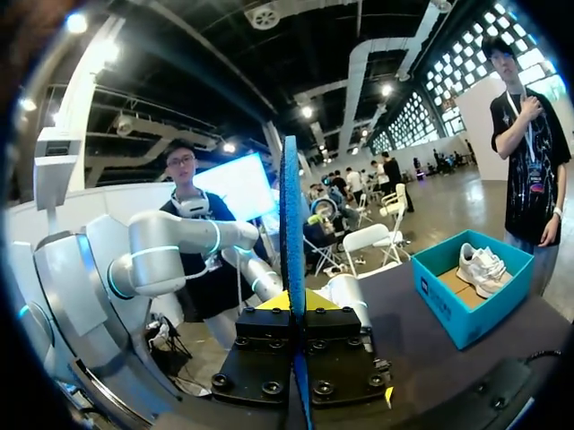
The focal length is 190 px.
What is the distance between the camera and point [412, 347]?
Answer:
14.0in
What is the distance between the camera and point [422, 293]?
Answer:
20.3in
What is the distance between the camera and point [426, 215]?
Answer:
136.7in
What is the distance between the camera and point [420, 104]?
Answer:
195.4in
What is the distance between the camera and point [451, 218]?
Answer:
107.3in
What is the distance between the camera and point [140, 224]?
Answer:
11.5in
